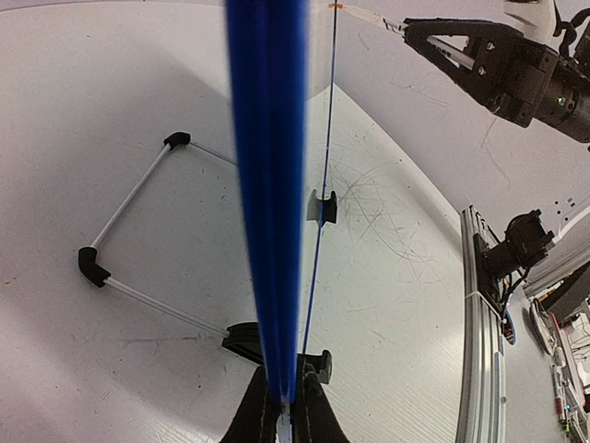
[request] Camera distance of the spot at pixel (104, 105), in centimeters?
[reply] Looks like 23.8 cm.
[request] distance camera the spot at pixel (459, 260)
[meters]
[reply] 0.505 m from the camera.
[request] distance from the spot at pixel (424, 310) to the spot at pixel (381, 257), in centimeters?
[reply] Estimated: 8.8 cm.
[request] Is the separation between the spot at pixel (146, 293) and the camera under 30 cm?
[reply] yes
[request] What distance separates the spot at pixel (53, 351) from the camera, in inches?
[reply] It's 4.8 in away.
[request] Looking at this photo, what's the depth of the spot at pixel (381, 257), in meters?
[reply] Somewhere near 0.353 m.
